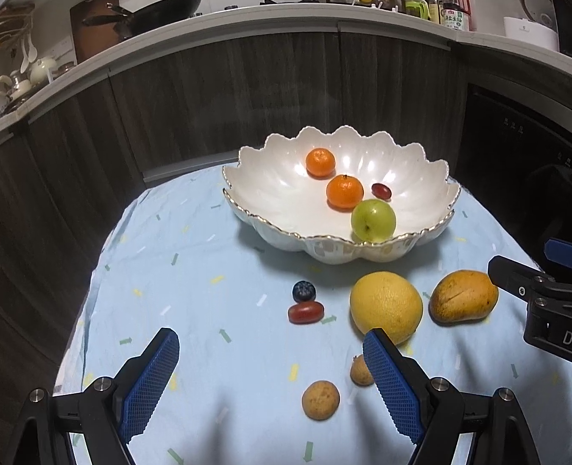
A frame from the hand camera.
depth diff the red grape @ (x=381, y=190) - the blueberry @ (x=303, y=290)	105 mm
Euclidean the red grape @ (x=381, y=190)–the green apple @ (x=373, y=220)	106 mm
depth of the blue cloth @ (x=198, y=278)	258 mm
